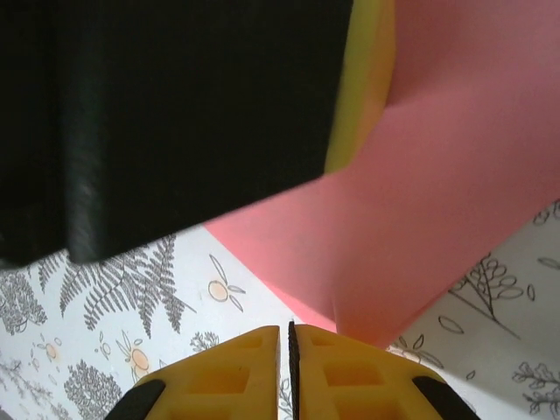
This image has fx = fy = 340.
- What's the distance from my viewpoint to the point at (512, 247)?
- Roughly 7.8cm.
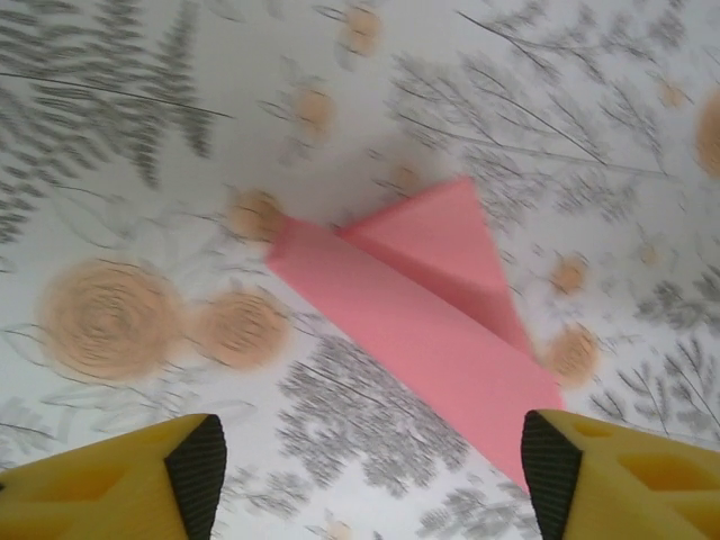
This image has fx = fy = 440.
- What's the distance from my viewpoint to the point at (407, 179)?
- Roughly 17.0cm.
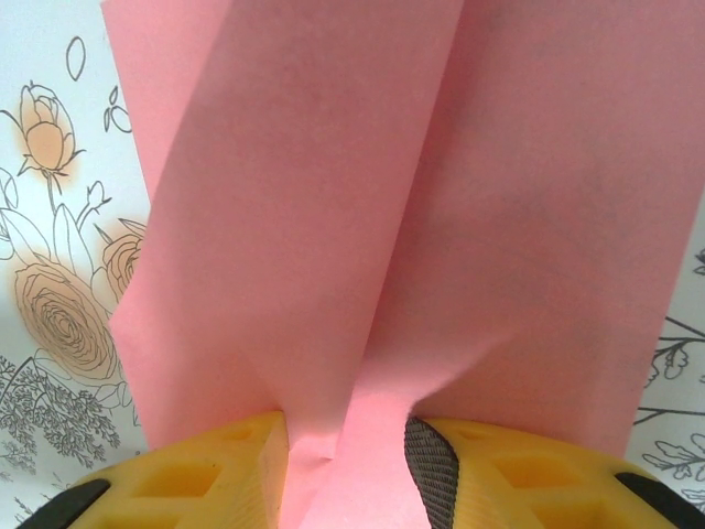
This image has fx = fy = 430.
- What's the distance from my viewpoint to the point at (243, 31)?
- Roughly 6.6cm.
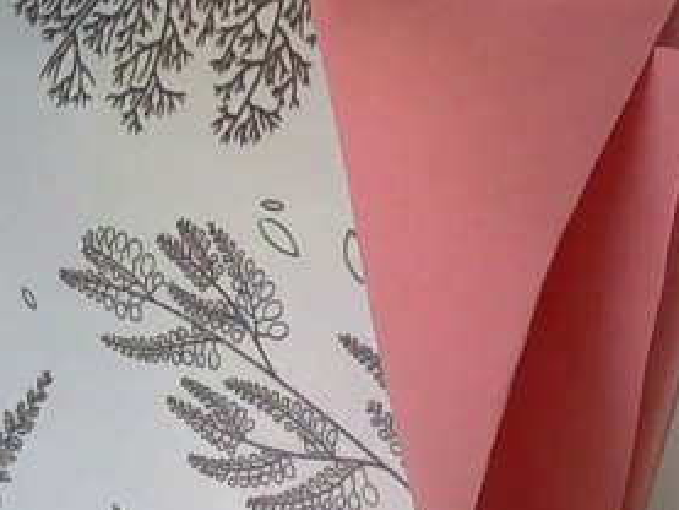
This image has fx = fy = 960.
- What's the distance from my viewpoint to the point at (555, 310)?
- Roughly 8.9cm.
